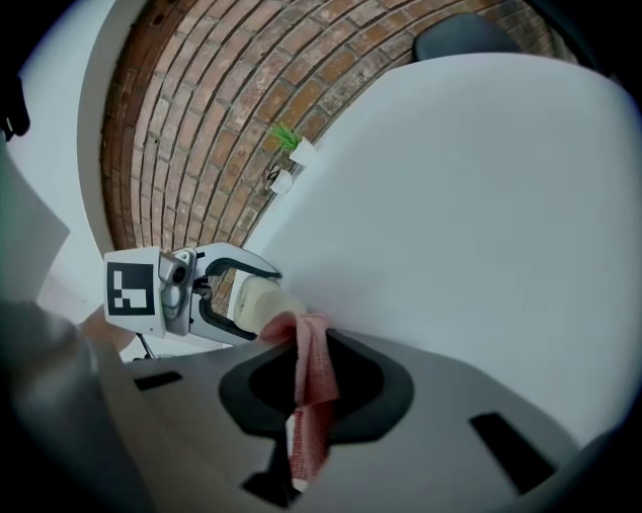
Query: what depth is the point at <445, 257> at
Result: ~6.9 cm
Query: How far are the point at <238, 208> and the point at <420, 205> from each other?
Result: ~54.4 cm
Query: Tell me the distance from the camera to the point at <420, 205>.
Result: ~9.0 cm
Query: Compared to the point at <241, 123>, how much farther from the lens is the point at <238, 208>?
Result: ~18.7 cm
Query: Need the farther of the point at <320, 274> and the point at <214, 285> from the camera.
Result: the point at <214, 285>
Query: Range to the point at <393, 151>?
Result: ~12.6 cm
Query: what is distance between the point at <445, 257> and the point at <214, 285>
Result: ~102.8 cm
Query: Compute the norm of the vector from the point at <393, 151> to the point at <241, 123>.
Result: ~40.6 cm
